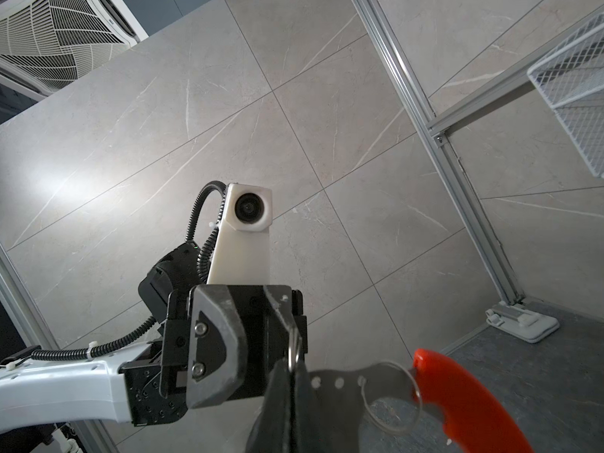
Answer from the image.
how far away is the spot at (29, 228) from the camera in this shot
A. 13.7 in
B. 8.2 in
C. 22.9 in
C. 22.9 in
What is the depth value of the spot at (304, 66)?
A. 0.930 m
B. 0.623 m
B. 0.623 m
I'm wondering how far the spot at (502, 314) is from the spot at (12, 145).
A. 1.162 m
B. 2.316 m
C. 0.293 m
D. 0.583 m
A. 1.162 m
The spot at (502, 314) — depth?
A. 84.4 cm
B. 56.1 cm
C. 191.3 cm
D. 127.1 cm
B. 56.1 cm
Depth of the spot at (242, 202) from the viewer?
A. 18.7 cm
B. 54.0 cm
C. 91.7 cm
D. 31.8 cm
A. 18.7 cm
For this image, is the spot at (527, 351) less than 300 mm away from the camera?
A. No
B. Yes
A. No
